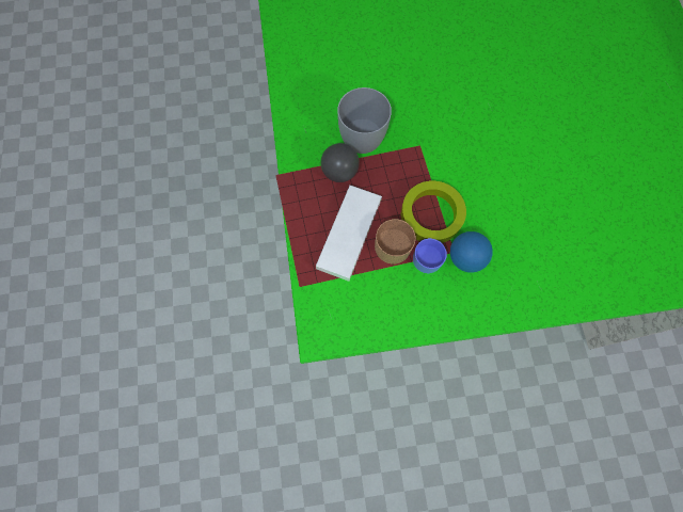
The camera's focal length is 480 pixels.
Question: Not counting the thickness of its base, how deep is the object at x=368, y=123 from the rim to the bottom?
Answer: approx. 7.8 cm

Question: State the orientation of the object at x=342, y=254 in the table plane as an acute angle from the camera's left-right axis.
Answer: approx. 69°

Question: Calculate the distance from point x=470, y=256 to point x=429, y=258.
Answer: approx. 7.8 cm

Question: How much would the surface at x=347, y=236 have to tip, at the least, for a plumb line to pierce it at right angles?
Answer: approx. 0°

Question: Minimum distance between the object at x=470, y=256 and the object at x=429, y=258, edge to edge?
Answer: approx. 0.6 cm

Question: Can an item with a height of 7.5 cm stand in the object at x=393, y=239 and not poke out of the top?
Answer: no

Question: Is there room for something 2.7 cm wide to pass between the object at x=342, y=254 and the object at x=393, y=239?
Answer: no

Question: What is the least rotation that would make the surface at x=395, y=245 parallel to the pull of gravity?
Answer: approx. 90°

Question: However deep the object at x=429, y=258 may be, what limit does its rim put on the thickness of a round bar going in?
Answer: approx. 4.8 cm

